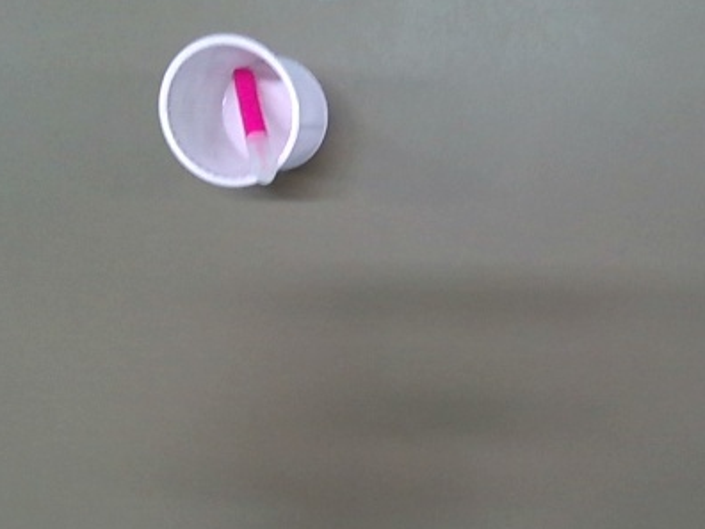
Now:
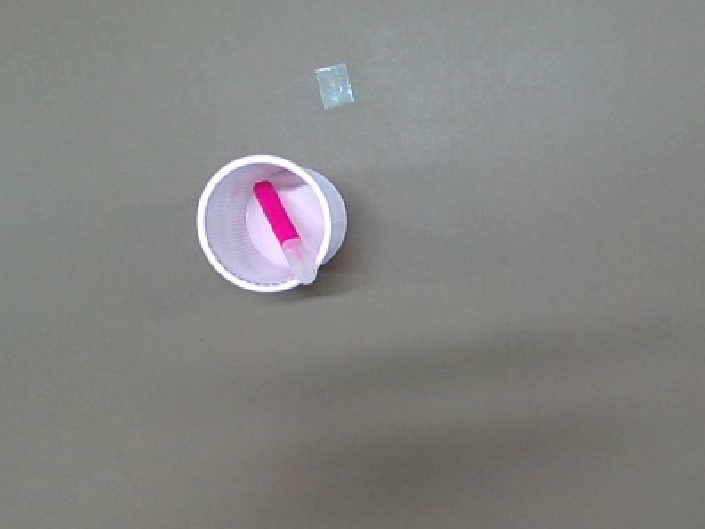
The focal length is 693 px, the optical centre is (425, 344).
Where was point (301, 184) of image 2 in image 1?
[279, 76]
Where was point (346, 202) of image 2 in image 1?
[329, 103]
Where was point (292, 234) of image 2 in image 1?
[259, 128]
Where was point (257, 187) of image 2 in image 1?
[236, 73]
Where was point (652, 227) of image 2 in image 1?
[644, 182]
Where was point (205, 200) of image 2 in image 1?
[170, 77]
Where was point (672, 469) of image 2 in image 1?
[619, 434]
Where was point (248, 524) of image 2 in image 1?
[189, 418]
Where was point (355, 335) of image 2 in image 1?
[319, 246]
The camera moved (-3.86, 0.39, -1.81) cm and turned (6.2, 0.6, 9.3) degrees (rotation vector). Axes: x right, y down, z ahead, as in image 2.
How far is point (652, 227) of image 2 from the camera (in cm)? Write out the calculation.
Same point in image 1: (644, 182)
Lens distortion: small
Corrected for the turn = (644, 182) rotated by (-6.2, -0.6, -9.3) degrees = (609, 228)
Shift in x = 609 - 652 = -43 px
Pixels from centre = 609 - 425 = 184 px
Depth = (focal length · move right - pixels from centre · move ahead) / shift = (693 · (-3.86) - 184 · (-1.81)) / (-43) = (-2674.98 - (-333.04)) / (-43) = -2341.94 / (-43) = 54.5 cm
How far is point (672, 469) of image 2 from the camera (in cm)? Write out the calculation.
Same point in image 1: (619, 434)
Lens distortion: small
Corrected for the turn = (619, 434) rotated by (-6.2, -0.6, -9.3) degrees = (633, 478)
Shift in x = 633 - 672 = -39 px
Pixels from centre = 633 - 425 = 208 px
Depth = (focal length · move right - pixels from centre · move ahead) / shift = (693 · (-3.86) - 208 · (-1.81)) / (-39) = (-2674.98 - (-376.48)) / (-39) = -2298.5 / (-39) = 58.9 cm
